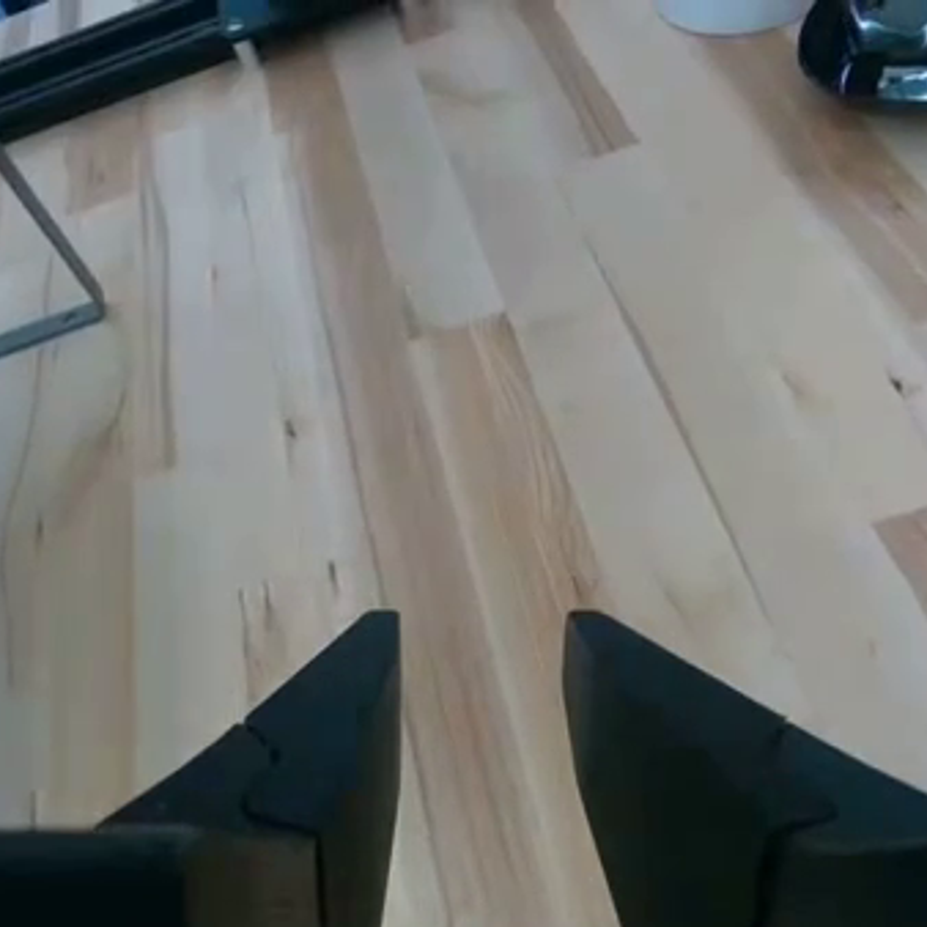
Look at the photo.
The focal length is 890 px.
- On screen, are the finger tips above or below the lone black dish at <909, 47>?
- Below
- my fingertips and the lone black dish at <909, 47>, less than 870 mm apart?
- Yep
